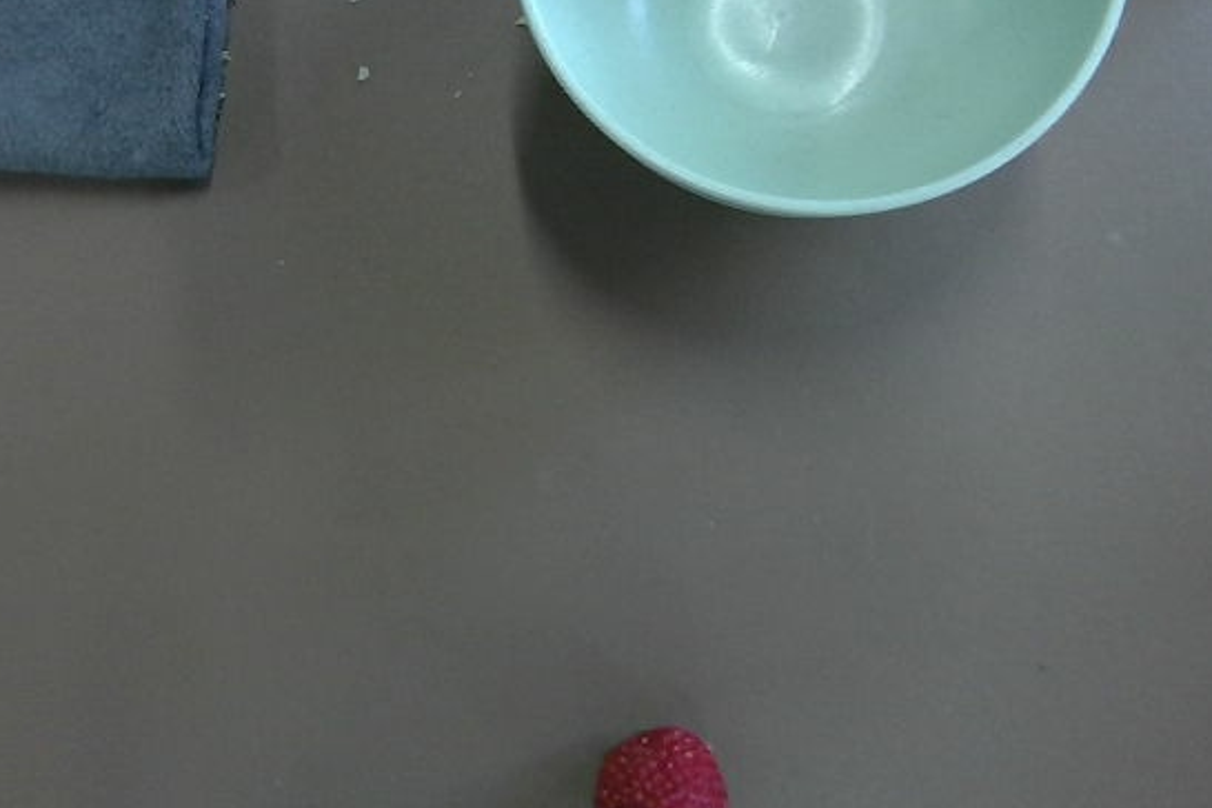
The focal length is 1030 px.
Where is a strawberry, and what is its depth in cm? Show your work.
Pixel: (660, 780)
Opposite edges: (598, 776), (722, 776)
Size in pixels = 722 − 598 = 124 px
Physical size ≈ 2.8 cm
Distance = focal length × physical size / size in pixels = 1030 × 2.8 / 124 = 23.3 cm
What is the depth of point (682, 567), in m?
0.260
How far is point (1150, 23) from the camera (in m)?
0.277
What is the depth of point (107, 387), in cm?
27.2
